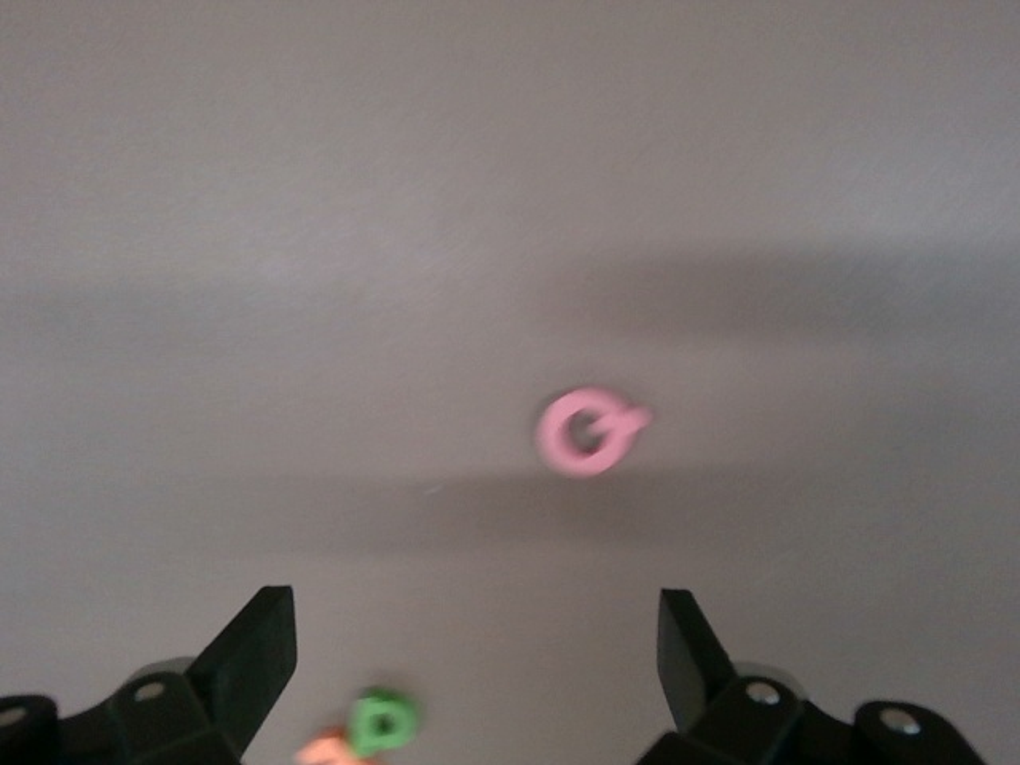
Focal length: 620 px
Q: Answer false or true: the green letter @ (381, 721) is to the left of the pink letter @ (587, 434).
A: True
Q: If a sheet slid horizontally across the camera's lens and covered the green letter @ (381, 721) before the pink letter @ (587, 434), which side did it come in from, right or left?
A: Left
